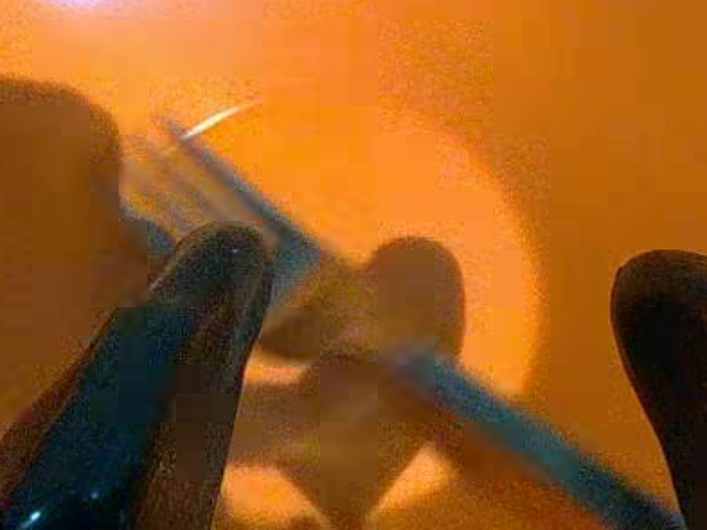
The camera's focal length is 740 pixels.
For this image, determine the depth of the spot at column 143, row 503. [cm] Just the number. 6.2
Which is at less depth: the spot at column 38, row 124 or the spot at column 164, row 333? spot at column 164, row 333
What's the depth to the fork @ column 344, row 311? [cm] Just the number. 14.8
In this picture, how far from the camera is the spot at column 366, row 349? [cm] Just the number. 14.6
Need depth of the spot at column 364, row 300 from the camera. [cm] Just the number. 14.9
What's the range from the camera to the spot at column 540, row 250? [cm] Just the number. 15.1
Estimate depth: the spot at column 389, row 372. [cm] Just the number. 14.5
